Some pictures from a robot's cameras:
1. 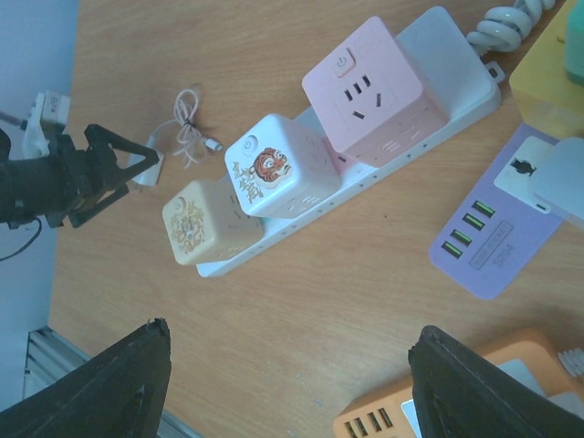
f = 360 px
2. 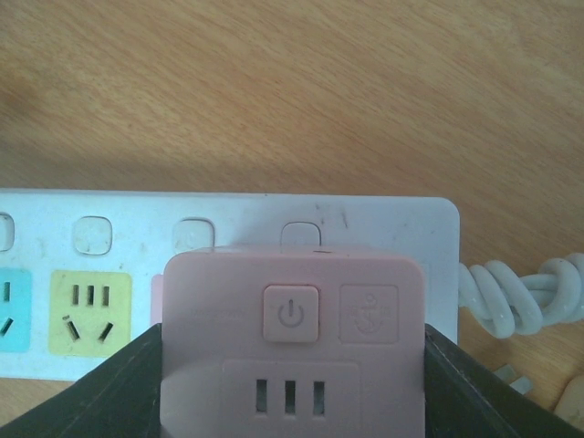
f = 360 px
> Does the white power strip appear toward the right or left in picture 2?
Left.
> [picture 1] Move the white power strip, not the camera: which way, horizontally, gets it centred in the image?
Left.
